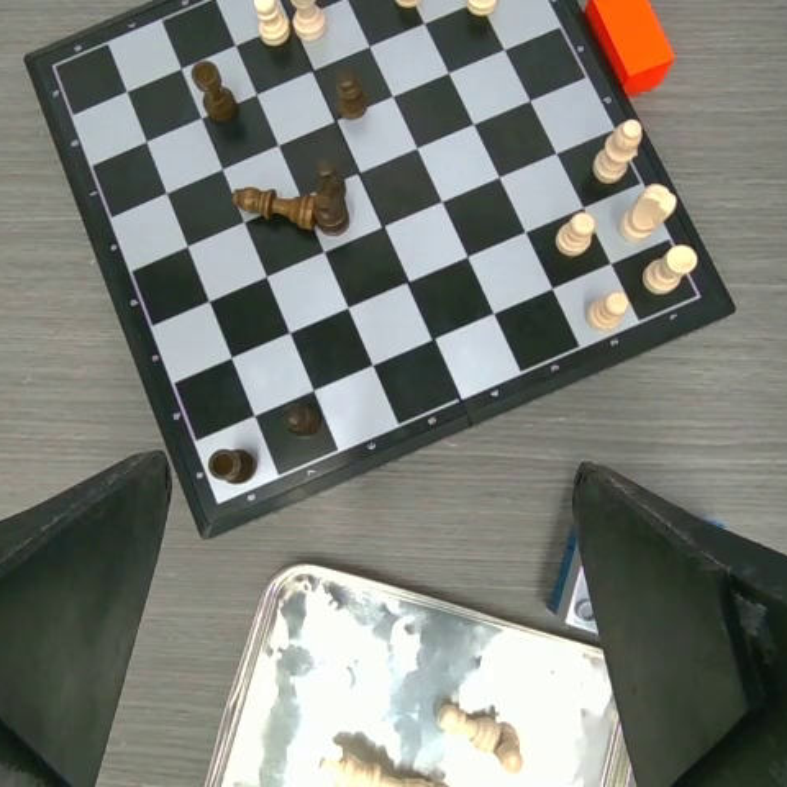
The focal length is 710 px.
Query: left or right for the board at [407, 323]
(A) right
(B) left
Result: A
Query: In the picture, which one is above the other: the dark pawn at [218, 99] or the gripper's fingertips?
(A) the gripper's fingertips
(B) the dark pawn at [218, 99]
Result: B
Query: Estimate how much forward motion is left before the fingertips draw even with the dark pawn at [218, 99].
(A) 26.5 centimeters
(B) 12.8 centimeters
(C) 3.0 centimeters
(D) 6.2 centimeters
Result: A
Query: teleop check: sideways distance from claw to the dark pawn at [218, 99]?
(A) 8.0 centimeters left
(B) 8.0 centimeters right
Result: A
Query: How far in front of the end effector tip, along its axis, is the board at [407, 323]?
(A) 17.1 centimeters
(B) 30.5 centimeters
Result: A
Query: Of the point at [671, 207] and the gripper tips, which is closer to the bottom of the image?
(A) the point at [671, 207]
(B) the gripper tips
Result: B
